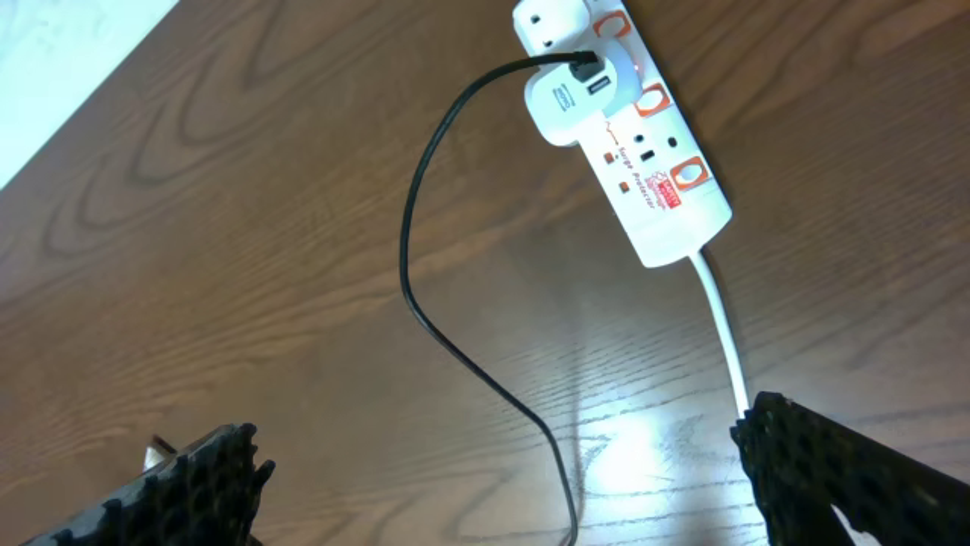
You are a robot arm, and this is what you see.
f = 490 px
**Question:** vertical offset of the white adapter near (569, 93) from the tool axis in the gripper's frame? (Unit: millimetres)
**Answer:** up: 45 mm

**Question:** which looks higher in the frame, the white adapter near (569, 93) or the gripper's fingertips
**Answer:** the white adapter near (569, 93)

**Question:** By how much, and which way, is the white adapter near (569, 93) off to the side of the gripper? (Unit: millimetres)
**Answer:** right: 53 mm

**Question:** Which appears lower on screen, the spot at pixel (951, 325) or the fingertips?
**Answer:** the fingertips

